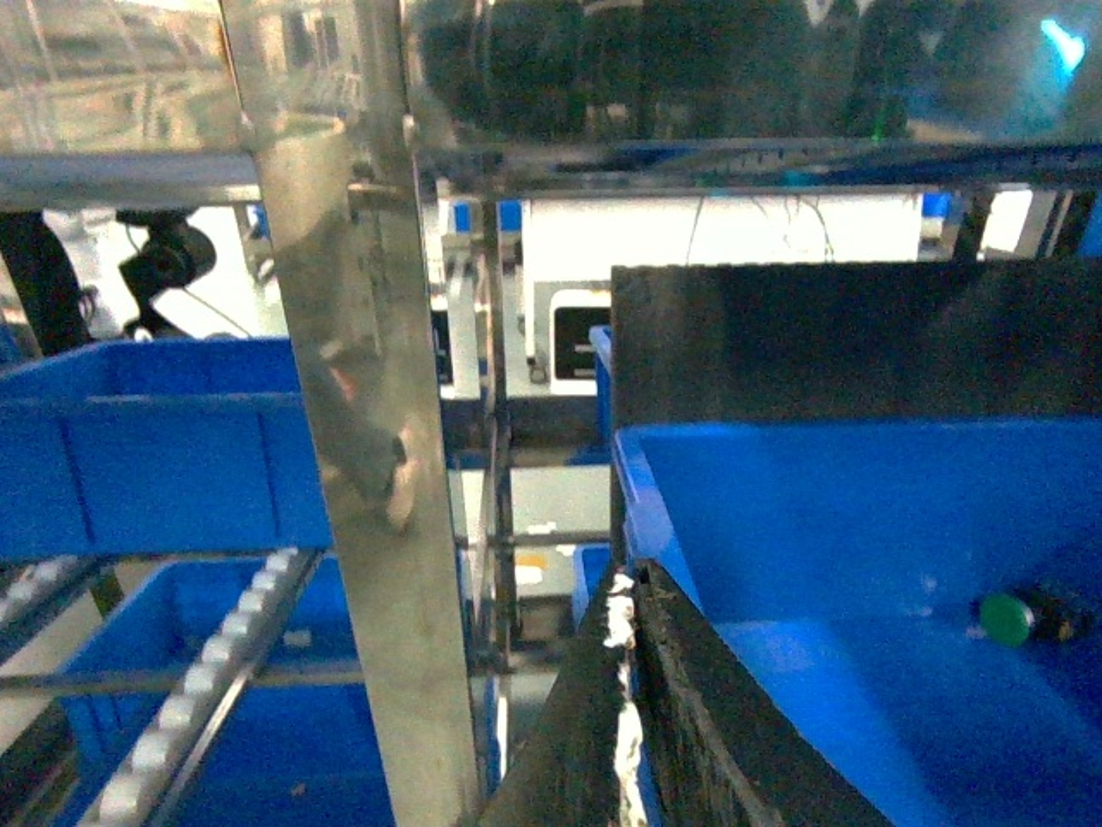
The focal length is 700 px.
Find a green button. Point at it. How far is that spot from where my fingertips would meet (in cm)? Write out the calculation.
Where the fingertips would meet: at (629, 588), depth ≈ 10.0 cm
Green button: at (1008, 619), depth ≈ 52.3 cm
Forward = object depth - fingertip depth = 52.3 - 10.0 = 42.3 cm
Right of the fingertips ≈ 32.2 cm
Down from the fingertips ≈ 12.0 cm
Straight-line distance = √(forward² + right² + down²) = √(42.3² + 32.2² + 12.0²) = 54.5 cm
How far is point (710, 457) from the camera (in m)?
0.500
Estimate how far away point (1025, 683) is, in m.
0.493
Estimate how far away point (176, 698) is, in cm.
51.6
